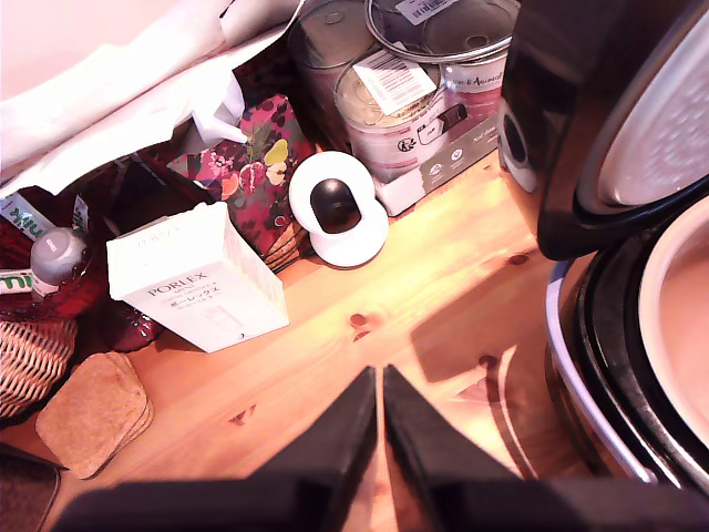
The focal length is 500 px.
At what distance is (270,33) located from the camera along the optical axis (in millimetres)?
396

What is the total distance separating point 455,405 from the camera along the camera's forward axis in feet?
1.393

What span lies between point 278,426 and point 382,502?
0.113 meters

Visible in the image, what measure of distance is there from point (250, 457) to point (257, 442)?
1.3cm

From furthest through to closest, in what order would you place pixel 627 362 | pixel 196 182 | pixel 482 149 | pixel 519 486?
pixel 482 149 → pixel 196 182 → pixel 627 362 → pixel 519 486

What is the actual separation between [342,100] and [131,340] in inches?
12.55

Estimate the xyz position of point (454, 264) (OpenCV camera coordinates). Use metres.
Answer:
(0.093, 0.000, 0.488)

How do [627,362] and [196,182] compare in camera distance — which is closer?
[627,362]

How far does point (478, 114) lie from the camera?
483 mm

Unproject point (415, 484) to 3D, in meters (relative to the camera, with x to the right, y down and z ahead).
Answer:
(0.009, 0.036, 0.083)

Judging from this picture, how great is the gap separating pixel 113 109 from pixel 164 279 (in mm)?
128

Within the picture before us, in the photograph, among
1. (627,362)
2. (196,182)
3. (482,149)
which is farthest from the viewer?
(482,149)

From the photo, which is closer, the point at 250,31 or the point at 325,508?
the point at 325,508

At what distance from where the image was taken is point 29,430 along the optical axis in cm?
51.0

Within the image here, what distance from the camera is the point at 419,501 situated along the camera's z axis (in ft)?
0.265

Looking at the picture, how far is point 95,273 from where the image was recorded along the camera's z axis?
43.9 cm

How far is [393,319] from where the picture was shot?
475 millimetres

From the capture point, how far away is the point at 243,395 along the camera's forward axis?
1.556ft

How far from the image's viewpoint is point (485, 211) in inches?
19.84

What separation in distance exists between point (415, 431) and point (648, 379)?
0.617 feet

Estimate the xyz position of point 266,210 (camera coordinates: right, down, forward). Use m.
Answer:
(-0.086, -0.051, 0.468)

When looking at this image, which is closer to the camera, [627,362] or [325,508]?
[325,508]

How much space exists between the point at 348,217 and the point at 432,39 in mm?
183
